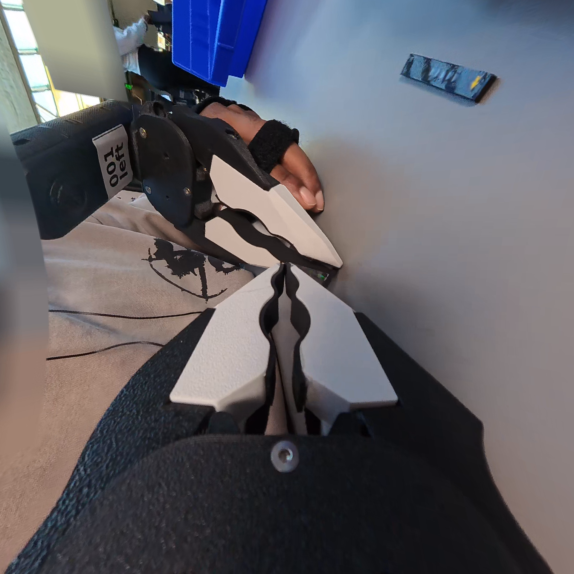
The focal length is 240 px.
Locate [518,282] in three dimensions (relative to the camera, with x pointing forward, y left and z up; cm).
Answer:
(8.0, -7.7, 0.1)

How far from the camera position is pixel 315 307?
97mm

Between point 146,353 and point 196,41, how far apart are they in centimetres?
46.0

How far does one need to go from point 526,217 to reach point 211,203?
0.569 ft

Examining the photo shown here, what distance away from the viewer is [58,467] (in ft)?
0.575

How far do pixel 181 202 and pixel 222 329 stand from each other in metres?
0.125

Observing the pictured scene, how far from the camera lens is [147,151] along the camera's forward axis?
160 millimetres

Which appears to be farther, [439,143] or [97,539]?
[439,143]

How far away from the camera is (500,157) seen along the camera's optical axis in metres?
0.084

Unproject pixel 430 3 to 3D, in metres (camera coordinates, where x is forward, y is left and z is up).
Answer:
(0.107, -0.064, 0.126)

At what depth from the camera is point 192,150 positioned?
0.148m

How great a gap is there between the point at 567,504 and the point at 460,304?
0.063 metres

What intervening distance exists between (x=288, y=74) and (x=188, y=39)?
256 millimetres

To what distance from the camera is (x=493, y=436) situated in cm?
8.5

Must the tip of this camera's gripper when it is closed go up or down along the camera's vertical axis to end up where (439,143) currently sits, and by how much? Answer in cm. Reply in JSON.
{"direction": "up", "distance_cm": 4.8}

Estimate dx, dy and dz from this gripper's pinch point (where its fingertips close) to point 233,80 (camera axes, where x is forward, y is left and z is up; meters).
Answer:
(0.297, 0.100, 0.371)

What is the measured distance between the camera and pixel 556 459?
0.072 metres

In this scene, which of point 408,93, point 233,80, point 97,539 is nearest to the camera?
point 97,539

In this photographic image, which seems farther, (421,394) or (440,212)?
(440,212)

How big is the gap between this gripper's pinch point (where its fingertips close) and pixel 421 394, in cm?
10.4

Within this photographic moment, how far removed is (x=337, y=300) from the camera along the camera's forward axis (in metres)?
0.102

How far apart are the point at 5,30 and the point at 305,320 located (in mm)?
6000

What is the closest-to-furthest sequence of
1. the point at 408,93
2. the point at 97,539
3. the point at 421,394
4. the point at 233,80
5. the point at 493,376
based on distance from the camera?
the point at 97,539, the point at 421,394, the point at 493,376, the point at 408,93, the point at 233,80

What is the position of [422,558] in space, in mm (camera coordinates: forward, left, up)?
(38, -21, -43)

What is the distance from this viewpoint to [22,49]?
13.090 ft

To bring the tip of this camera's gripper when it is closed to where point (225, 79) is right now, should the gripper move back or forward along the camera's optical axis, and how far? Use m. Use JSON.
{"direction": "forward", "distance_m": 0.216}
